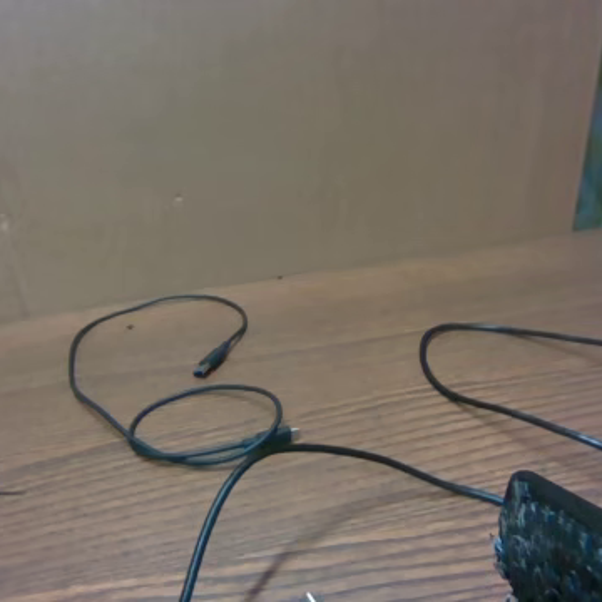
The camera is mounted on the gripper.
the black plug located at (208,365) offset left or right - Left: 30 millimetres
